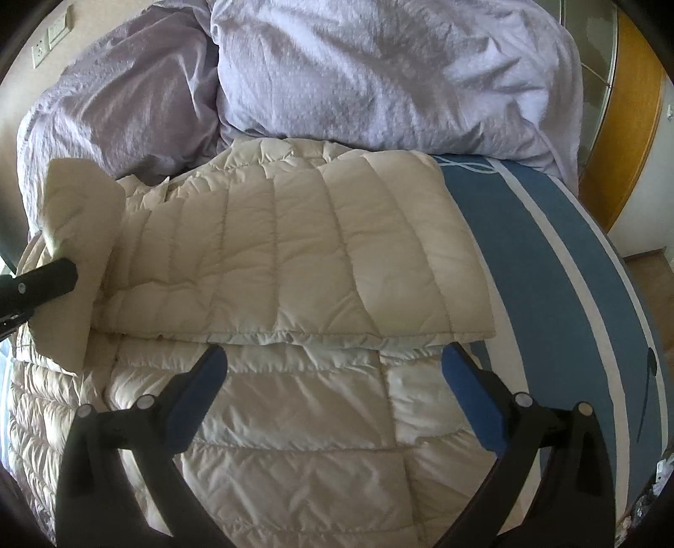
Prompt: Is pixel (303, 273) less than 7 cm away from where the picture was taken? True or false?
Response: False

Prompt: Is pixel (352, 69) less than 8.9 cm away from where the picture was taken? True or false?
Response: False

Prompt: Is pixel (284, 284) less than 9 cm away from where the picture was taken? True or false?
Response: False

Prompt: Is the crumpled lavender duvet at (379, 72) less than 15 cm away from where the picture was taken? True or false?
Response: False

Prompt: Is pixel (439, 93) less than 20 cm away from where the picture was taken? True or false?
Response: False

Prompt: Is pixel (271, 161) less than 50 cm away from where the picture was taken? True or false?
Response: True

